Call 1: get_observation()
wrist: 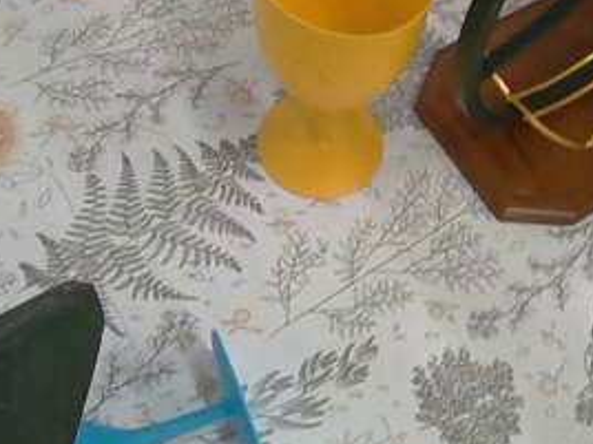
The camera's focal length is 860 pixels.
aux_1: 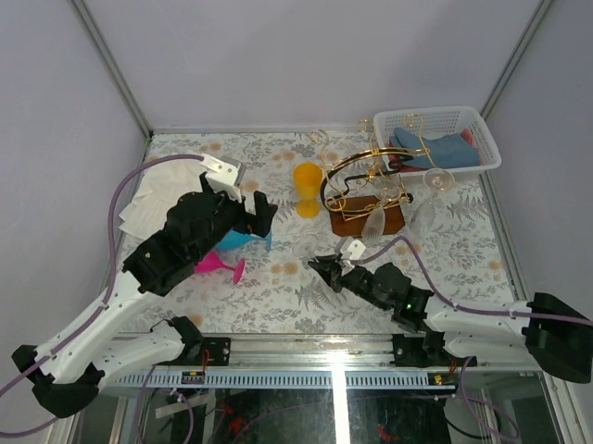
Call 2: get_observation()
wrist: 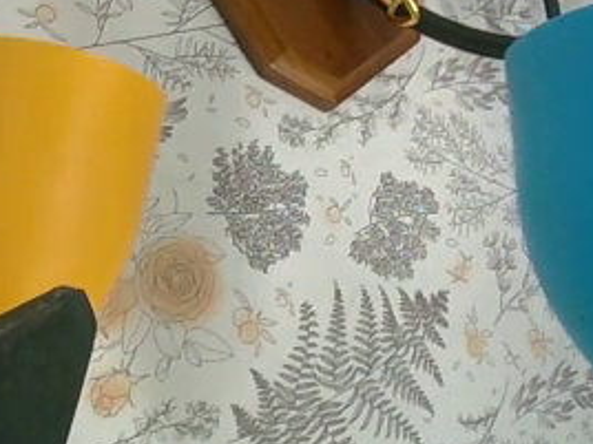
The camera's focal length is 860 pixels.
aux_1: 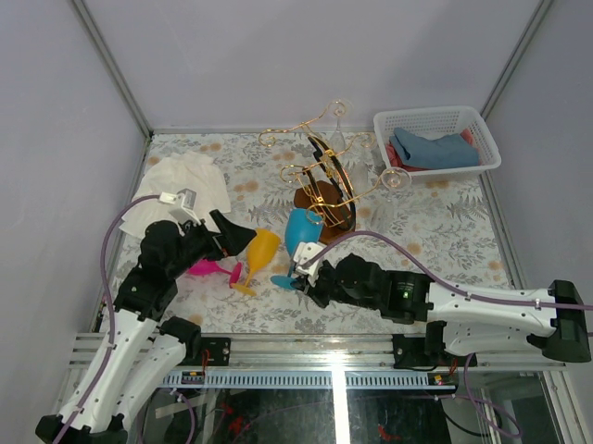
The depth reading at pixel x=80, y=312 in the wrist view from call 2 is 6 inches.
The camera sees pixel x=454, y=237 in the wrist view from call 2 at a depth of 20 inches.
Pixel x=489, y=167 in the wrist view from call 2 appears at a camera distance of 21 inches.
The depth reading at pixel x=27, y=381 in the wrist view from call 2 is 5 inches.
